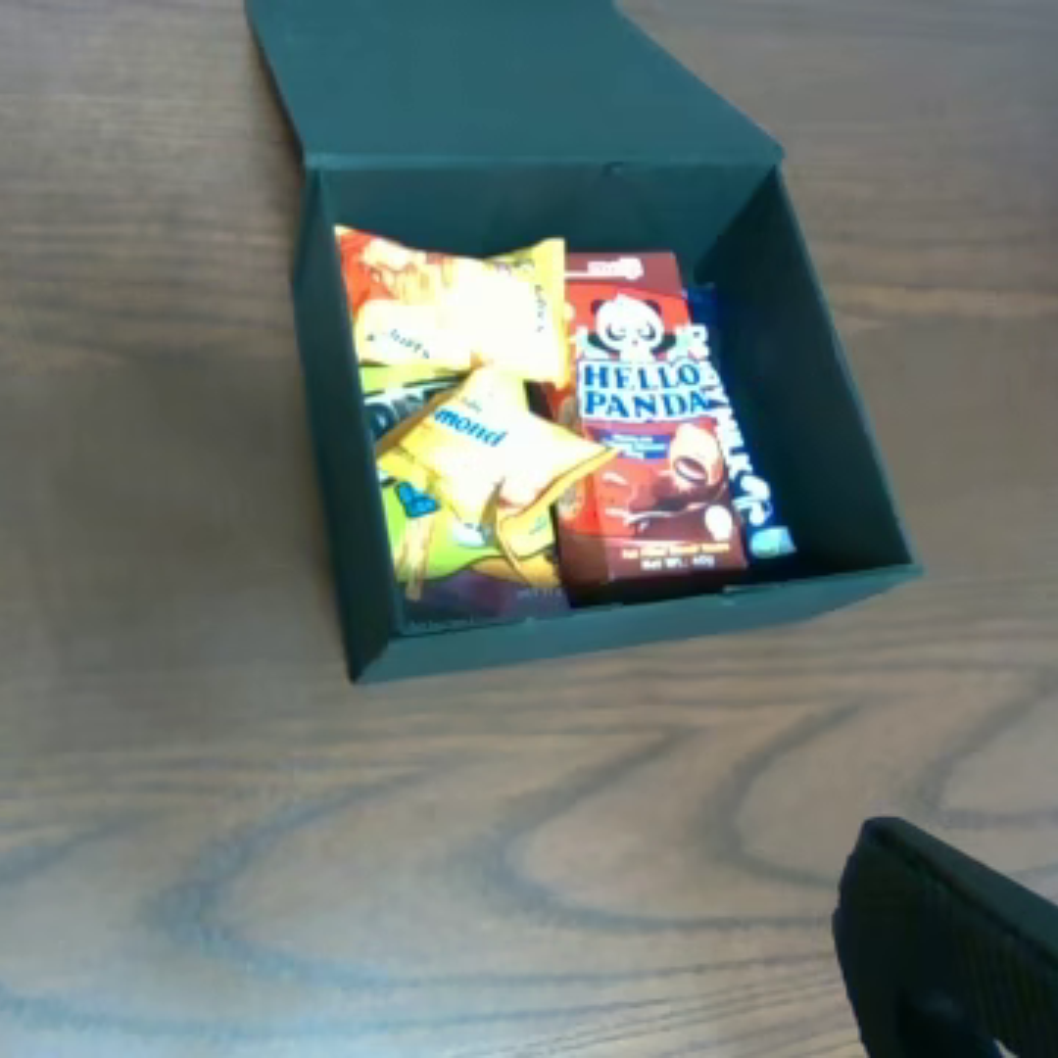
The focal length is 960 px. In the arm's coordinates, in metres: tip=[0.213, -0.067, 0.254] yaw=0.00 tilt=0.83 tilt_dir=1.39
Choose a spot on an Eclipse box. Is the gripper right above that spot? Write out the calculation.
Eclipse box: pixel (501, 119)
Where the gripper would land: (247, 880)
Error right in the image ≈ 0.082 m
Error up in the image ≈ 0.294 m
Image right, in the arm's axes = (cos(yaw), sin(yaw)) = (cos(0.00), sin(0.00)) = (1.000, 0.000)
Image up, in the arm's axes = (-sin(yaw), cos(yaw)) = (0.000, 1.000)
Move = error right · image right + error up · image up = 0.082 · (1.000, 0.000) + 0.294 · (0.000, 1.000) = (0.082, 0.294) m
Target = tip + move = (0.213, -0.067) + (0.082, 0.294) = (0.295, 0.227) m
Distance to move = √(0.082² + 0.294²) = 0.305 m
Lined up (within 0.02 m)? 0.305 ≥ 0.02, so no
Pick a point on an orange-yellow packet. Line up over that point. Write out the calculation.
Orange-yellow packet: pixel (456, 312)
Where the gripper would land: (247, 880)
Error right in the image ≈ 0.063 m
Error up in the image ≈ 0.202 m
Image right, in the arm's axes = (cos(yaw), sin(yaw)) = (cos(0.00), sin(0.00)) = (1.000, 0.000)
Image up, in the arm's axes = (-sin(yaw), cos(yaw)) = (0.000, 1.000)
Move = error right · image right + error up · image up = 0.063 · (1.000, 0.000) + 0.202 · (0.000, 1.000) = (0.063, 0.202) m
Target = tip + move = (0.213, -0.067) + (0.063, 0.202) = (0.276, 0.135) m
Distance to move = √(0.063² + 0.202²) = 0.212 m
Lined up before moving (within 0.02 m)? 0.212 ≥ 0.02, so no
